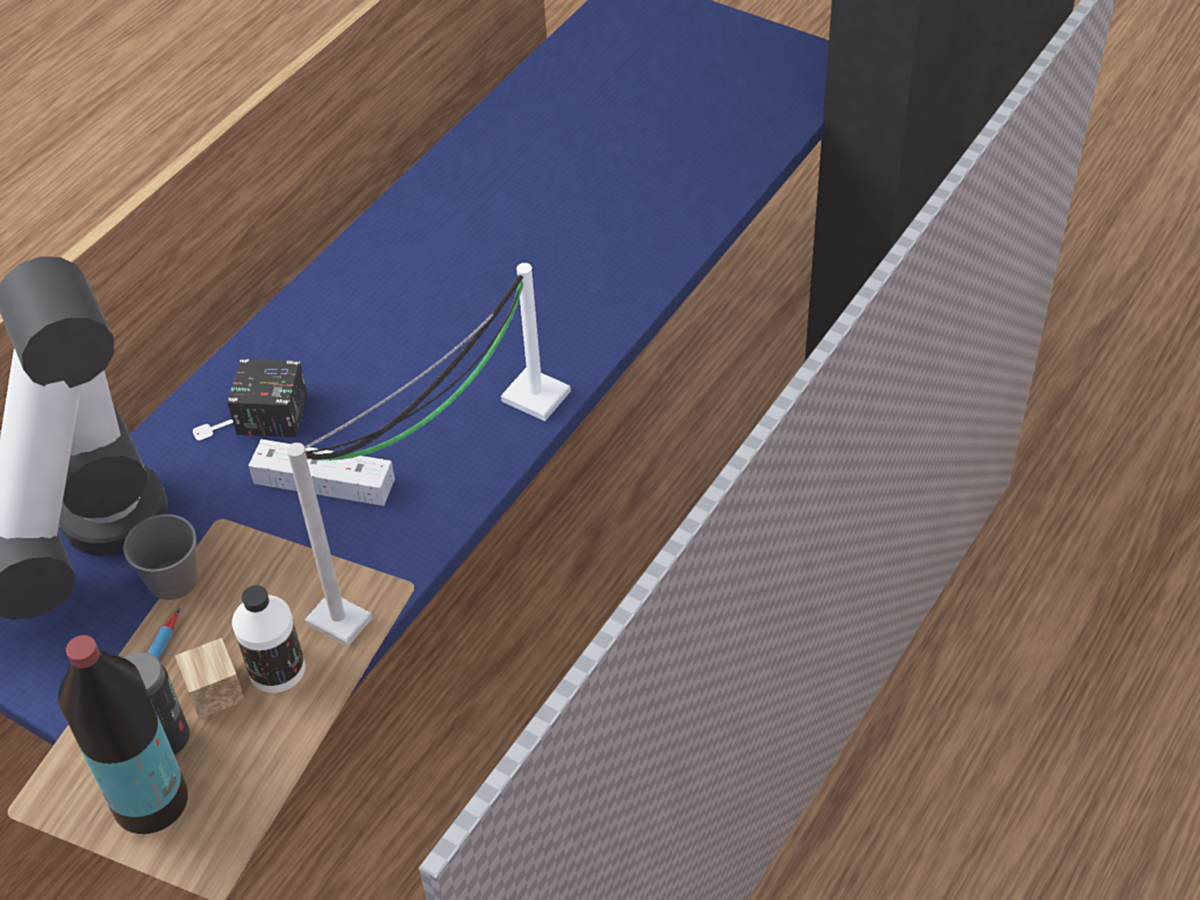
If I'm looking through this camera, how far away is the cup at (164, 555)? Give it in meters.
2.26 m
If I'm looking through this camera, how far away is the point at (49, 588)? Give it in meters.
2.14 m
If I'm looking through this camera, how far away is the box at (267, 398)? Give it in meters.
2.37 m
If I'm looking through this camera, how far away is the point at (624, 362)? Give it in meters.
2.49 m
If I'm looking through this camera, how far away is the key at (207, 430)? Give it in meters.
2.42 m
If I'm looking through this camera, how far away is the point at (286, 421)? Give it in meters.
2.38 m
